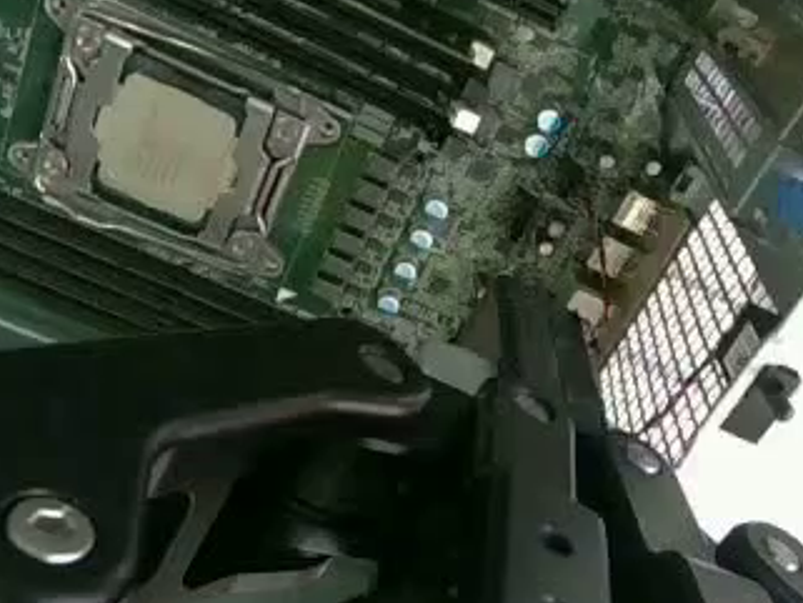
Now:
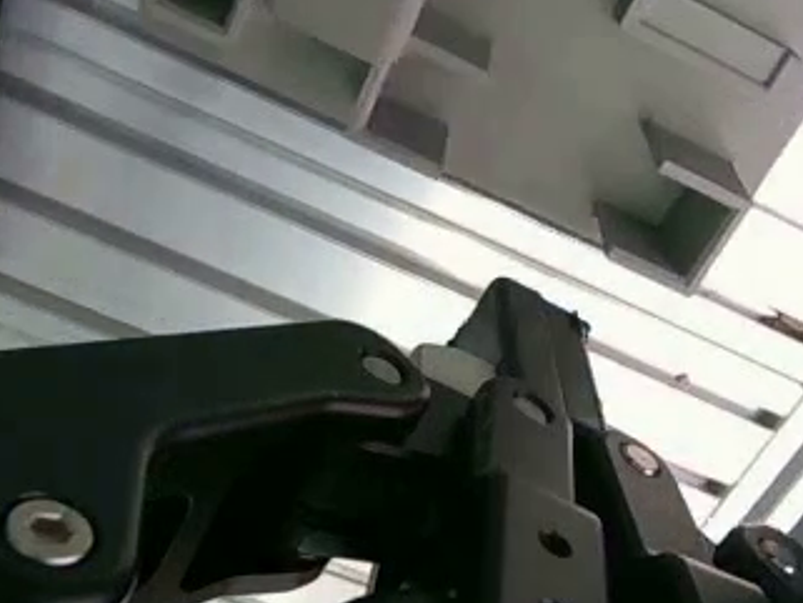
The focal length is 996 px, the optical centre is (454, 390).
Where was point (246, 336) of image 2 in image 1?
on the gripper
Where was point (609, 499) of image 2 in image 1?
on the gripper
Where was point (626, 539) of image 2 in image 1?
on the gripper
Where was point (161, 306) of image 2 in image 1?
hidden
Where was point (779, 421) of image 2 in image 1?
out of view
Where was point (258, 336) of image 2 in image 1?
on the gripper
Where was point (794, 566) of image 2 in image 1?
on the gripper
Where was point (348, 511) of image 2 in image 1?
on the gripper
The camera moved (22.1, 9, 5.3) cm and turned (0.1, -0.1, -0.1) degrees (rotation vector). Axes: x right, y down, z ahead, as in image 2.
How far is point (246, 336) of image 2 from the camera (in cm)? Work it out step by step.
Match in image 1: it moves with the camera, so can't triangulate
Depth ≈ 10.8 cm
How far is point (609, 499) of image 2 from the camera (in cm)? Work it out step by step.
Match in image 1: it moves with the camera, so can't triangulate
Depth ≈ 12.0 cm
